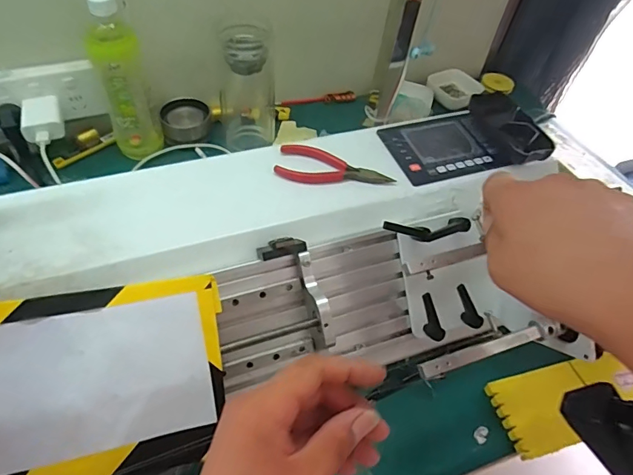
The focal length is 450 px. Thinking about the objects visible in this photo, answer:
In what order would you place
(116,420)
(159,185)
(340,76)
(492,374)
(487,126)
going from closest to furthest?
(116,420)
(159,185)
(492,374)
(487,126)
(340,76)

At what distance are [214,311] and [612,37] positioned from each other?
2.19 meters

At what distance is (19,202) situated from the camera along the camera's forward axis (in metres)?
0.41

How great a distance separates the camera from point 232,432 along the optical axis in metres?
0.26

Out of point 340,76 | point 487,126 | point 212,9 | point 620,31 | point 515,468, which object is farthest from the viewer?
point 620,31

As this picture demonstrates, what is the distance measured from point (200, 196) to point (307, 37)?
0.42 m

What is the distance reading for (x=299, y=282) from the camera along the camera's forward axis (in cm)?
40.6

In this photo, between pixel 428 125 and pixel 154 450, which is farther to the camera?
pixel 428 125

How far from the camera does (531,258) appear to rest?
27.2 centimetres

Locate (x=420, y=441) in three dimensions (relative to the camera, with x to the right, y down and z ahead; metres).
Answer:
(0.101, 0.198, 0.436)

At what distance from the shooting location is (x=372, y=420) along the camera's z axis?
29.2cm

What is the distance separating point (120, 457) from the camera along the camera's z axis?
0.34m

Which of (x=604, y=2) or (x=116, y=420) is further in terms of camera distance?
(x=604, y=2)

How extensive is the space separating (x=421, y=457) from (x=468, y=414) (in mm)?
70

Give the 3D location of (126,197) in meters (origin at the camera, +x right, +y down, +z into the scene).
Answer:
(-0.181, -0.038, 0.419)

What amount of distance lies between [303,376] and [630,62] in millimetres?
2232

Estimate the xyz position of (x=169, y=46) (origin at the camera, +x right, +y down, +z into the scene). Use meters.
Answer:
(-0.216, -0.281, 0.650)

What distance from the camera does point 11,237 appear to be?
0.38m

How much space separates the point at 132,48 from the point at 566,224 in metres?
0.53

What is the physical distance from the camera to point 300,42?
2.380 ft

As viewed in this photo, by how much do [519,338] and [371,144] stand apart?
9.88 inches

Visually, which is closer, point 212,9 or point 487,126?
point 487,126

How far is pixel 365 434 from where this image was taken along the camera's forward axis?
29.2cm
